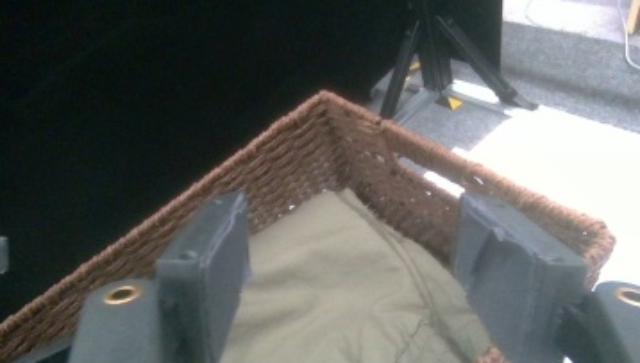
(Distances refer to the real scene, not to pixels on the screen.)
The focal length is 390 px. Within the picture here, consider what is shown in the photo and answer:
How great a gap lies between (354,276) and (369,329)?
0.049 m

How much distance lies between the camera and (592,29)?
1.470m

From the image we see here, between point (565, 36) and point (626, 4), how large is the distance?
0.251 meters

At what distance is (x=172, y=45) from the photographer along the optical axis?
3.072 ft

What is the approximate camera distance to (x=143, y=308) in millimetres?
63

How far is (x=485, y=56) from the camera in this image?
131.3cm

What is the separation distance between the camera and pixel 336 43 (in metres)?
1.225

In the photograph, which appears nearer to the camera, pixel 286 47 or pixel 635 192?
pixel 635 192

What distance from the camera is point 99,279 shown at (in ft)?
1.078

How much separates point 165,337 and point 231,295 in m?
0.025

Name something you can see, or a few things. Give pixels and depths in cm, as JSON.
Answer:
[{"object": "garment", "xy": [340, 308], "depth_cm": 32.8}]

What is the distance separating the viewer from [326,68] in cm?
124.2

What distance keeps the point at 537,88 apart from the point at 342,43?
715 mm

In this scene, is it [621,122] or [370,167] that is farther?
[621,122]

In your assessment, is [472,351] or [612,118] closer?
[472,351]

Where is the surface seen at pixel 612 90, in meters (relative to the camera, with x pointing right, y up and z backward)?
(0.940, 0.293, -1.260)

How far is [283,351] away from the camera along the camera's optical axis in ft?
1.038

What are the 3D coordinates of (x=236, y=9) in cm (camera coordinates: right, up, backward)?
(-21.1, 43.4, -99.0)
